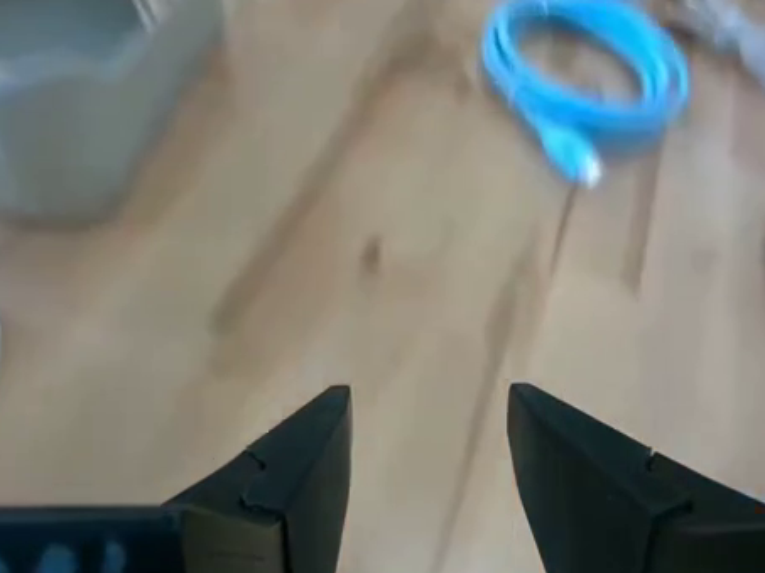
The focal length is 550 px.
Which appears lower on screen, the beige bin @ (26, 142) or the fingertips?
the fingertips
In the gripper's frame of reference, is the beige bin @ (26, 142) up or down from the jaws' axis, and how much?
up by 46 millimetres
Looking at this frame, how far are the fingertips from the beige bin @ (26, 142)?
174 millimetres
